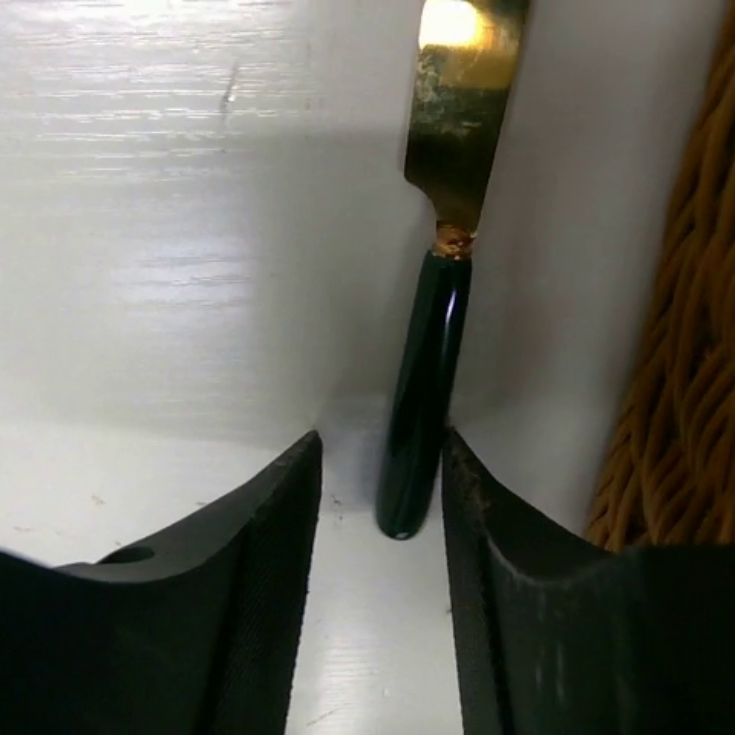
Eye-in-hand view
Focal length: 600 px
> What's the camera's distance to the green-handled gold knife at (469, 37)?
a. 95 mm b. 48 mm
a
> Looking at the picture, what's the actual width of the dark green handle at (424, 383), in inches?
0.5 in.
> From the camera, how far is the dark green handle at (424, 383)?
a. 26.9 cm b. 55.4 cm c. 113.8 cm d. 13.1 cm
d
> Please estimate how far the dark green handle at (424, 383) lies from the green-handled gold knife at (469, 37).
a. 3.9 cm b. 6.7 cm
b
